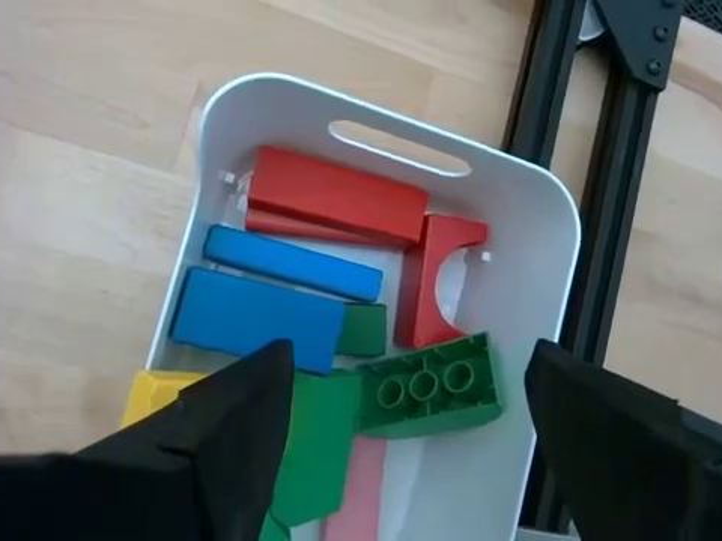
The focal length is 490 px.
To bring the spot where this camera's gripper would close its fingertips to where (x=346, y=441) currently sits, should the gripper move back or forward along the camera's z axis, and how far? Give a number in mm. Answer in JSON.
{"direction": "forward", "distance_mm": 90}

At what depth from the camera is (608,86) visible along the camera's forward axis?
0.900 ft

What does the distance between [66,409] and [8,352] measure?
3.4 cm

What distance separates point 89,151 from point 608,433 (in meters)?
0.229

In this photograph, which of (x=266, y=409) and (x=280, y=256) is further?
(x=280, y=256)

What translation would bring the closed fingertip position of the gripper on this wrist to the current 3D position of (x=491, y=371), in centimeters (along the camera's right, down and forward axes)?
(4.0, 2.2, 8.6)

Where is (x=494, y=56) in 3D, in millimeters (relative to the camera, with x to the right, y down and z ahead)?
(73, -117, 263)

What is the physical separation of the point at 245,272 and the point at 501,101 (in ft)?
0.542

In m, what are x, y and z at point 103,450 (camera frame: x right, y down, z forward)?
(-0.032, 0.022, 0.060)

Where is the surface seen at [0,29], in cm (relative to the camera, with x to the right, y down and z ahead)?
(-15.7, -10.5, 21.2)

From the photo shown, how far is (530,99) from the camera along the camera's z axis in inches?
9.83

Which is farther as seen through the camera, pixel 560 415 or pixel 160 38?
pixel 160 38

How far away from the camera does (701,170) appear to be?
290 mm

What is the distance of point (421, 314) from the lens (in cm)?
21.3

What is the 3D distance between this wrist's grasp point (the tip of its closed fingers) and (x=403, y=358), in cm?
10.5

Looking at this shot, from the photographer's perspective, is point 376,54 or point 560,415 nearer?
point 560,415

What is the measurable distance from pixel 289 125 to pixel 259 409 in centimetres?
13.2

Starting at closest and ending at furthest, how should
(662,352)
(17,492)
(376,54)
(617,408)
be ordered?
(17,492) → (617,408) → (376,54) → (662,352)

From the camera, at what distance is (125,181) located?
0.221 metres

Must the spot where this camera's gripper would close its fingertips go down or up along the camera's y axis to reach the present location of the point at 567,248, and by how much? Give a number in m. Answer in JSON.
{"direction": "up", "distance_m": 0.027}

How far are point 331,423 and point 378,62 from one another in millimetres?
178

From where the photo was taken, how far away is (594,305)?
9.90 inches

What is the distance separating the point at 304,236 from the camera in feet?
0.728

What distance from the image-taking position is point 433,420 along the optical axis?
197 millimetres

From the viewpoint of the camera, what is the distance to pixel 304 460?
19.3 centimetres

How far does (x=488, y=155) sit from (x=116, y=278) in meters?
0.168

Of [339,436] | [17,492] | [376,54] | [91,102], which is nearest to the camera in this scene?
[17,492]
